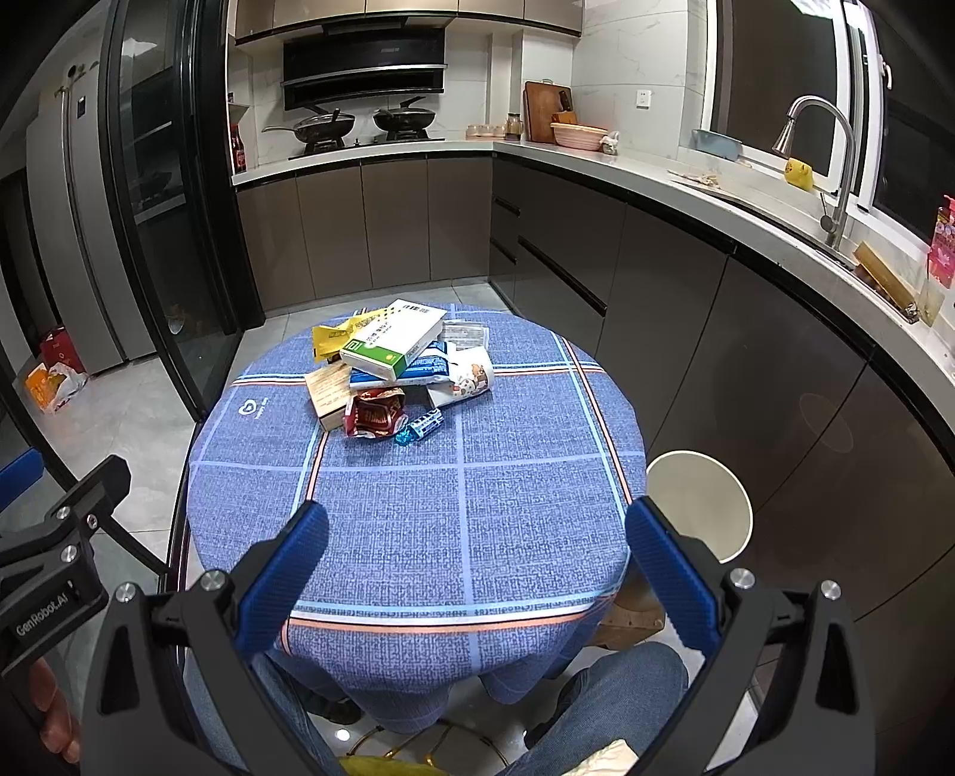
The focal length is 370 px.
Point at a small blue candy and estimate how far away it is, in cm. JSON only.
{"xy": [421, 427], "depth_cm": 38.9}
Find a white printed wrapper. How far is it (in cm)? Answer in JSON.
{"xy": [469, 382], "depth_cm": 42.1}
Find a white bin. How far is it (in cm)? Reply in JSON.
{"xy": [699, 508], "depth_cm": 54.0}
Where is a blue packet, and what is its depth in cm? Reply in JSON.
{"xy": [427, 368], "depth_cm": 39.1}
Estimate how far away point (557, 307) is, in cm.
128.0
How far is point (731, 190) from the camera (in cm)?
90.3
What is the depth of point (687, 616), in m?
0.065
